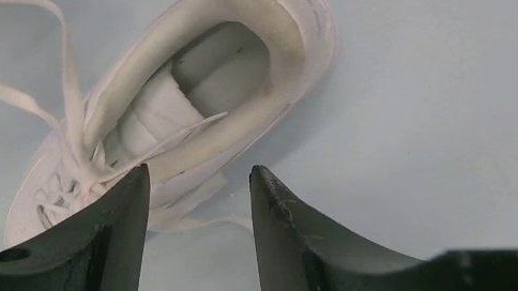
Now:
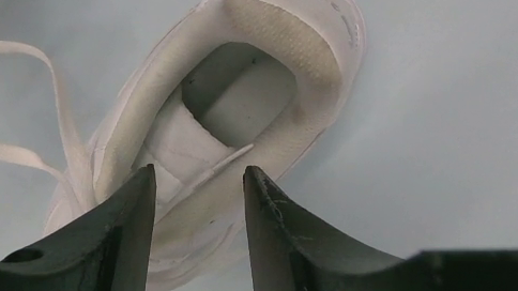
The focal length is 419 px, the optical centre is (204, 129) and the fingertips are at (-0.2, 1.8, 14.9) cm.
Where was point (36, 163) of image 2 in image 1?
[33, 108]
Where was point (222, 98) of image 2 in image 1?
[206, 80]
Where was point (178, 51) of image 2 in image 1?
[176, 23]
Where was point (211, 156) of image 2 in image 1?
[189, 122]
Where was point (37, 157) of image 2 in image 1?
[35, 103]
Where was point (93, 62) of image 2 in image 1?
[95, 34]
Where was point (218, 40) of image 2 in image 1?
[212, 16]
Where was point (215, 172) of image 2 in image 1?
[191, 134]
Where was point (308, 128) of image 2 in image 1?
[276, 101]
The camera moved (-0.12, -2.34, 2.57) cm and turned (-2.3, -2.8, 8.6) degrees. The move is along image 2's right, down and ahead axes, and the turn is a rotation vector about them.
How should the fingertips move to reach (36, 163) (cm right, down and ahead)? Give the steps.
Same point in image 1: (33, 108)
Lens distortion: small
With the camera's turn undone = (33, 108) rotated by (2.3, 2.8, -8.6) degrees = (54, 116)
Disparity in y = 116 - 163 = -47 px
Pixels from centre = 116 - 129 = -13 px
Depth = (focal length * move down - pixels from centre * move ahead) / disparity = (419 * (-2.34) - (-13) * 2.57) / (-47) = (-980.46 - (-33.41)) / (-47) = -947.05 / (-47) = 20.1 cm
Right of the camera = (x - centre x) * depth / focal length = (36 - 204) * 20.1 / 419 = -8.1 cm
Down from the camera = (y - centre y) * depth / focal length = (163 - 129) * 20.1 / 419 = 1.6 cm
From the fingertips = (right, down, depth) - fingertips = (-8.1, 1.6, 20.1) - (-0.2, 1.8, 14.9) = (-7.9, -0.2, 5.2) cm
Between the fingers? no
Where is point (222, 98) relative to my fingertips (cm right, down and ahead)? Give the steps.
Same point in image 1: (206, 80)
Lens distortion: small
With the camera's turn undone = (206, 80) rotated by (2.3, 2.8, -8.6) degrees = (218, 62)
Disparity in y = 62 - 98 = -36 px
Pixels from centre = 62 - 129 = -67 px
Depth = (focal length * move down - pixels from centre * move ahead) / disparity = (419 * (-2.34) - (-67) * 2.57) / (-36) = (-980.46 - (-172.19)) / (-36) = -808.27 / (-36) = 22.5 cm
Right of the camera = (x - centre x) * depth / focal length = (222 - 204) * 22.5 / 419 = 1.0 cm
Down from the camera = (y - centre y) * depth / focal length = (98 - 129) * 22.5 / 419 = -1.7 cm
From the fingertips = (right, down, depth) - fingertips = (1.0, -1.7, 22.5) - (-0.2, 1.8, 14.9) = (1.2, -3.5, 7.6) cm
Between the fingers? no
